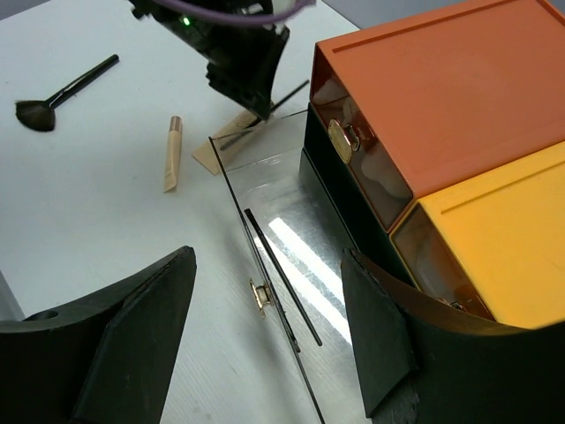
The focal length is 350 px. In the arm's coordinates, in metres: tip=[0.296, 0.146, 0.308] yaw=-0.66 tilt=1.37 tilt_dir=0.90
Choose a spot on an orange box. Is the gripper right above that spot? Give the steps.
Orange box: at (436, 97)
Going straight down, the gripper lands at: (265, 346)
Error right in the picture: about 0.132 m
Error up in the picture: about 0.159 m
Picture right, in the arm's axes = (cos(yaw), sin(yaw)) = (cos(-0.66), sin(-0.66)) = (0.790, -0.613)
Picture up, in the arm's axes = (-sin(yaw), cos(yaw)) = (0.613, 0.790)
Move = error right * picture right + error up * picture up = 0.132 * (0.790, -0.613) + 0.159 * (0.613, 0.790) = (0.202, 0.045) m
Goal = tip + move = (0.296, 0.146) + (0.202, 0.045) = (0.498, 0.191) m
Length of the move = sqrt(0.202^2 + 0.045^2) = 0.207 m
Lined up (within 0.02 m)? 0.207 >= 0.02, so no
